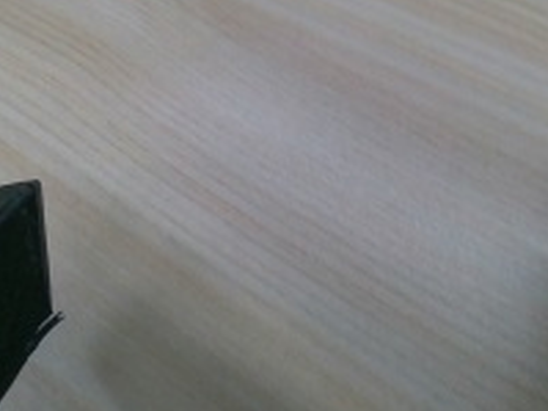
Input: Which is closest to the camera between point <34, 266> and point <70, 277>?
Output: point <34, 266>
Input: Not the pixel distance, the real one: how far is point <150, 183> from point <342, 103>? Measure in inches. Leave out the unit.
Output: 1.6
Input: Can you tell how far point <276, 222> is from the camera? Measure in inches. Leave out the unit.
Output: 4.4
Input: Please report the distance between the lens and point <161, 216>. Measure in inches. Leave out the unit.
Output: 4.5
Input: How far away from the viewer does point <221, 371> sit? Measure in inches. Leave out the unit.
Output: 4.1
